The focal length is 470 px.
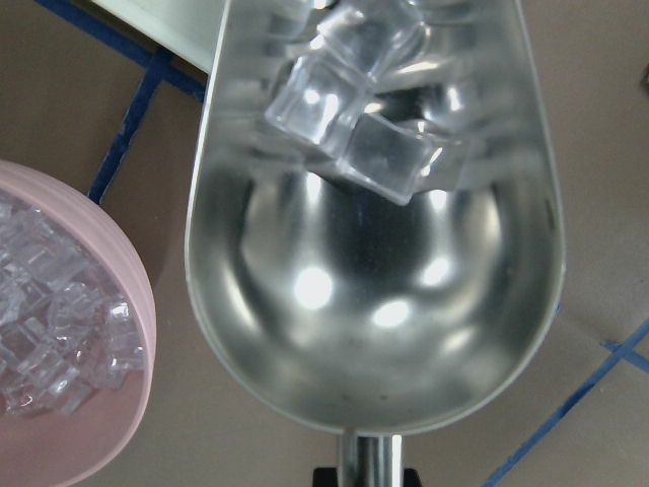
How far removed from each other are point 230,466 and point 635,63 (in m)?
0.419

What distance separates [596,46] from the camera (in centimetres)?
28.3

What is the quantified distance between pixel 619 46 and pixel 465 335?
224mm

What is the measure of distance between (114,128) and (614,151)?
1.050 ft

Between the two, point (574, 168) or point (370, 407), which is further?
point (574, 168)

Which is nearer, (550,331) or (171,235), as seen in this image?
(171,235)

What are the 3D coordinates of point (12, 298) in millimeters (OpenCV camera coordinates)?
(-177, 32, 264)

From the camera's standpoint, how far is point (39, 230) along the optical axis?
9.50 inches

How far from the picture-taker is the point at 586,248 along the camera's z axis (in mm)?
334

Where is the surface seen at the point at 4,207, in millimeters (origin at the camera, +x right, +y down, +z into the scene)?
(-158, -17, 231)

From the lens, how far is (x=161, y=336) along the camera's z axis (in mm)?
344

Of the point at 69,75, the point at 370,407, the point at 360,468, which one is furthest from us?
the point at 69,75

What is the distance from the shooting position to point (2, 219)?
0.235 m

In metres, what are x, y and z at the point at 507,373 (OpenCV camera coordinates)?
(0.074, 0.054, 0.191)

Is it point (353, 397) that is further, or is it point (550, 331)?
point (550, 331)

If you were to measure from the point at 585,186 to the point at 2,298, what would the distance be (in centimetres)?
36.8

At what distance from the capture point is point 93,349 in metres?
0.284

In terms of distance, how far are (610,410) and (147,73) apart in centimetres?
43.8

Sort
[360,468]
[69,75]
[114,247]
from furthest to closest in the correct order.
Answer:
[69,75] → [114,247] → [360,468]

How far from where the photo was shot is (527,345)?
198mm

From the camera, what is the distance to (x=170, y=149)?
0.293 metres

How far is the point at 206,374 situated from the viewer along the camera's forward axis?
36.0cm

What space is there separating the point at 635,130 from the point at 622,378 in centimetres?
20.4
